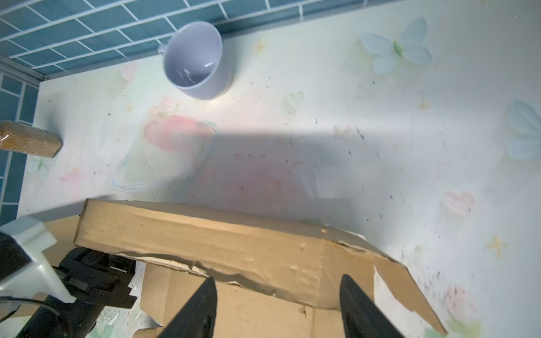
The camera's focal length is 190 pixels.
[request] Is the distance from the camera to the point at <205, 240> greater than the distance to the table @ <380, 117>?
[reply] No
[request] So how far is the table @ <380, 117> from the creased cardboard paper box @ <205, 239> in centimetres? No need to be exact.
[reply] Roughly 32 cm
[request] How much distance separates the camera from the creased cardboard paper box @ <205, 239> in centimetres? No need to be exact.
[reply] Roughly 18 cm
[request] Which is closer to the camera if you compare the point at <79, 179> and the point at <416, 244>?
[reply] The point at <416, 244>
[request] Quick check: how far is the point at <143, 75> from the point at <248, 306> in centimetres? No need to be exact.
[reply] Roughly 53 cm
[request] depth check: the point at <143, 75> vs the point at <248, 306>, which is farther
[reply] The point at <143, 75>
[request] Would the point at <83, 226> be more than 10 cm from the camera in this shot?
[reply] Yes
[request] How far back from the lens is the point at <329, 151> in centimetres? No need to be exact.
[reply] Roughly 33 cm
